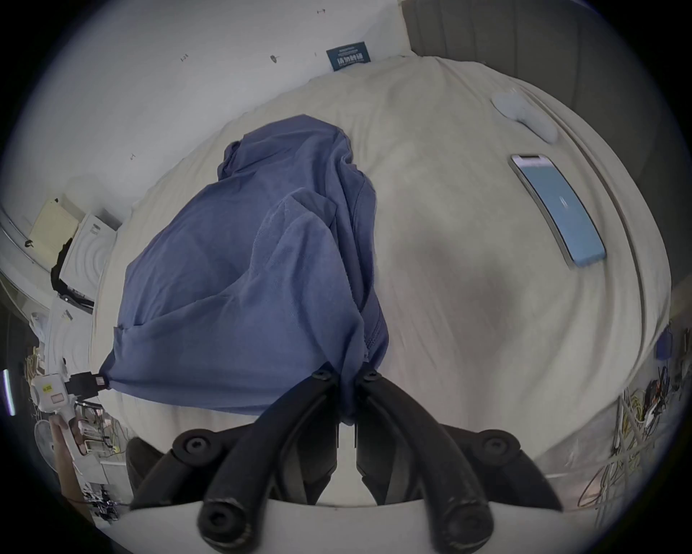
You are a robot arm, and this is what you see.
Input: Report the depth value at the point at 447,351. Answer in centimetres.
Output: Around 12.1 centimetres.
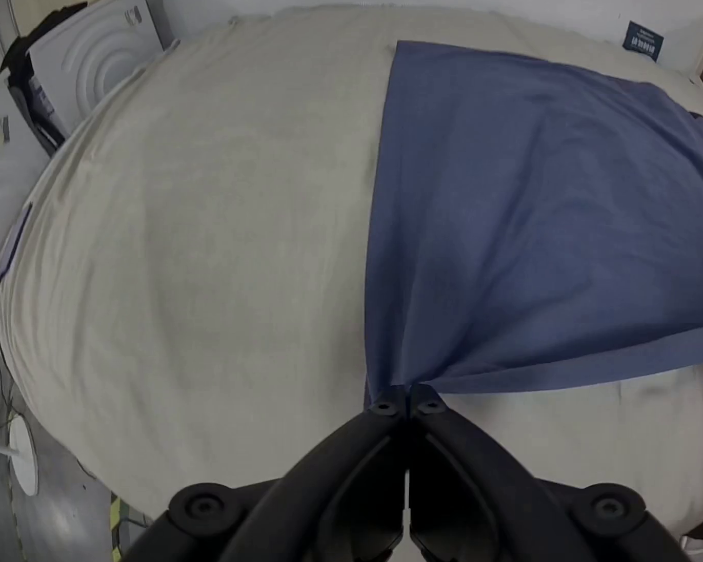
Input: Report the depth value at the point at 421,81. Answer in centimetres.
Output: Around 27.6 centimetres.
